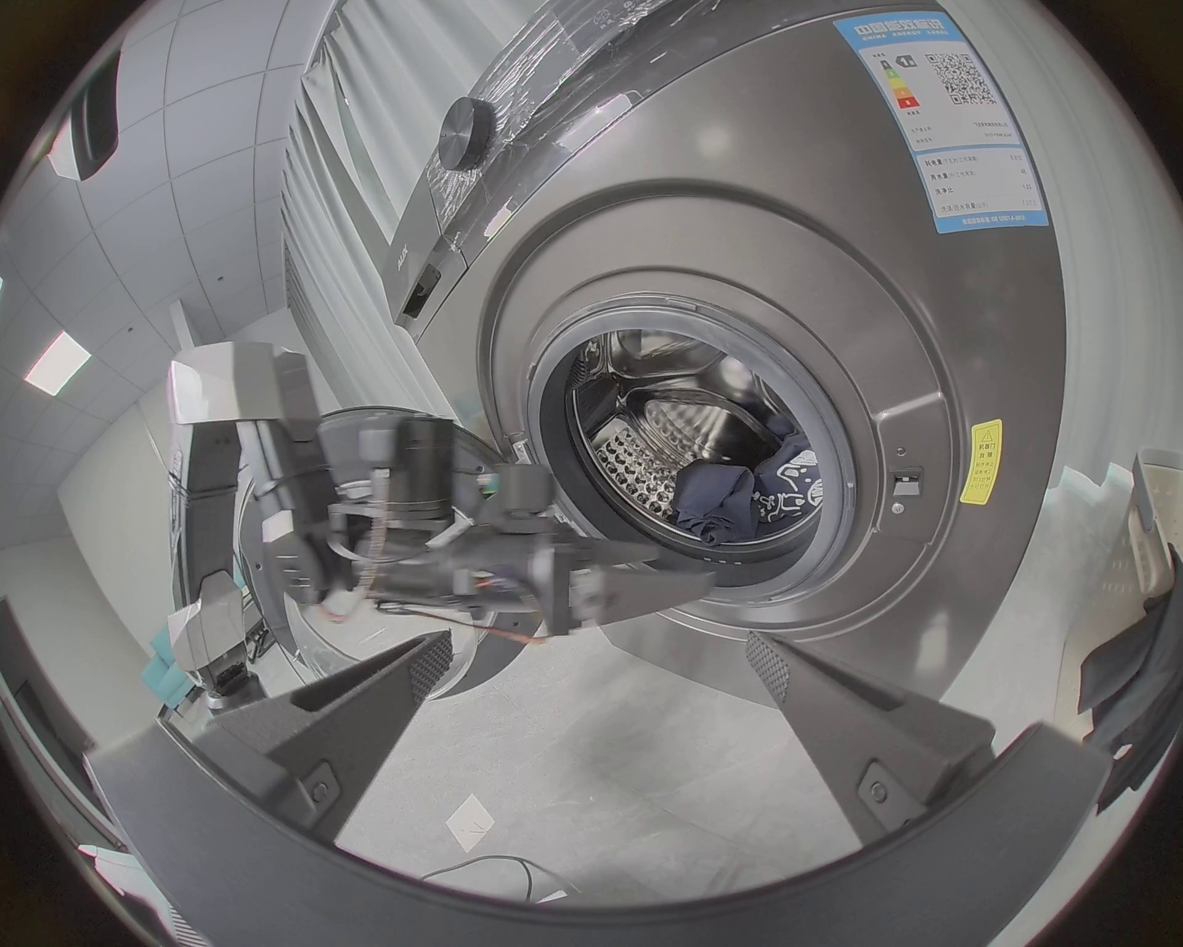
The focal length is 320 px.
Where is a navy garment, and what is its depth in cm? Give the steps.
Pixel: (712, 494)
Endpoints: (673, 497), (757, 511)
Span in pixels = sqrt((757 - 673)^2 + (511 - 497)^2) = 85 px
Actual span ≈ 12.4 cm
Depth = focal length * actual span / span in pixels = 320 * 12.4 / 85 = 46.7 cm
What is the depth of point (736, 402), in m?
0.488
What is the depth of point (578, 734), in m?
0.525
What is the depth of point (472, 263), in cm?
24.4
